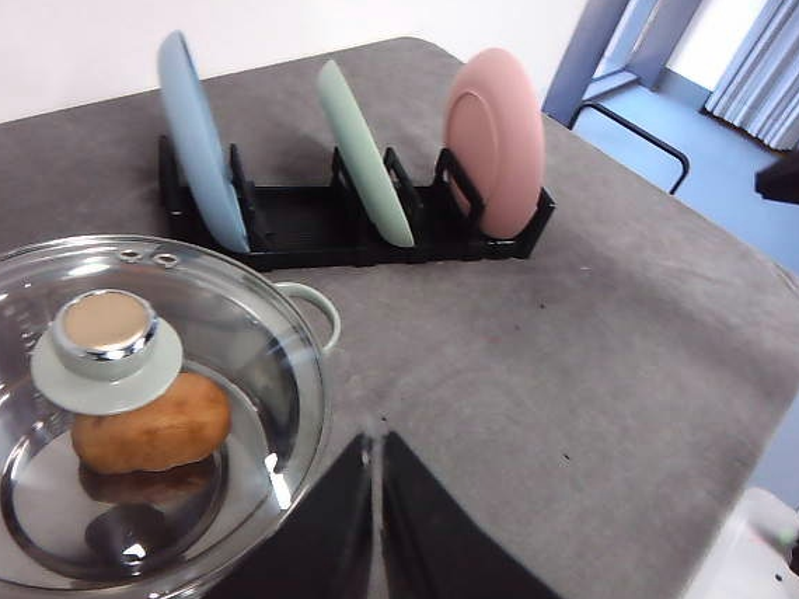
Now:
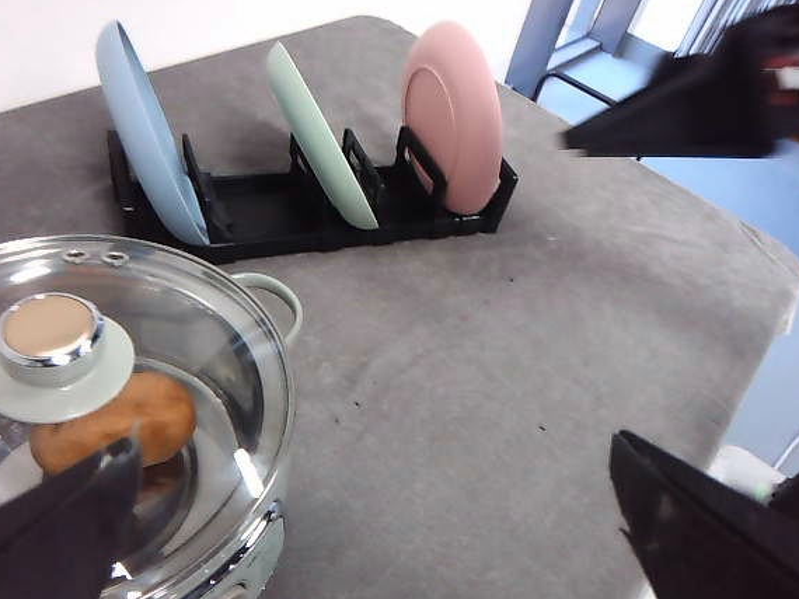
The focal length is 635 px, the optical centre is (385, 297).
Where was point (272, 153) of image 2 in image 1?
[314, 166]
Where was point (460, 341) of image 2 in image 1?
[489, 364]
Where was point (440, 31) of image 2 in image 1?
[489, 57]
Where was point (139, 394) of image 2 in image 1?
[181, 394]
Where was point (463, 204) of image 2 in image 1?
[499, 228]
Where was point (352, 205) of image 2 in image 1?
[391, 222]
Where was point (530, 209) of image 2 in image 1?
[564, 237]
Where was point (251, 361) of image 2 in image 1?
[289, 369]
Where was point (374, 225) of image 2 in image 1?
[411, 243]
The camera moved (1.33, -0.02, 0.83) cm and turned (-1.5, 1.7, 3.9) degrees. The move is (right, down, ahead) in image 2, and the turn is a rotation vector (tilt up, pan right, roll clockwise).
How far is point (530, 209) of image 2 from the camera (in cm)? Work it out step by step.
In image 1: (564, 237)
Lens distortion: small
Without the rotation = (564, 237) rotated by (1.5, -1.7, -3.9) degrees = (539, 209)
Shift in x = 539 - 530 = 9 px, too small to triangulate
Estimated depth ≈ 79.9 cm
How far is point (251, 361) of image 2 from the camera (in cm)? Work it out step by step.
In image 1: (289, 369)
Lens distortion: small
Without the rotation = (289, 369) rotated by (1.5, -1.7, -3.9) degrees = (275, 360)
Shift in x = 275 - 251 = 24 px
Pixels from centre = 275 - 385 = -110 px
Depth = (focal length · move right - pixels from centre · move ahead) / shift = (635 · 1.33 - (-110) · 0.83) / 24 = (844.55 - (-91.3)) / 24 = 935.85 / 24 = 39.0 cm
